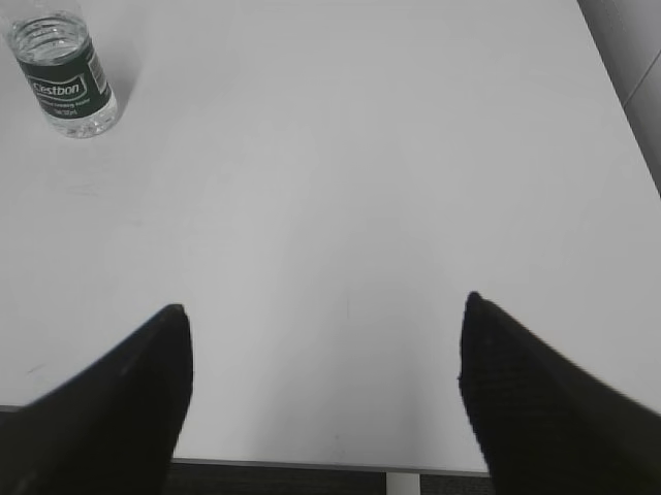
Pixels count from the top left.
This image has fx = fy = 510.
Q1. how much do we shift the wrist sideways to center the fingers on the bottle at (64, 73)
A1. left: 19.0 centimeters

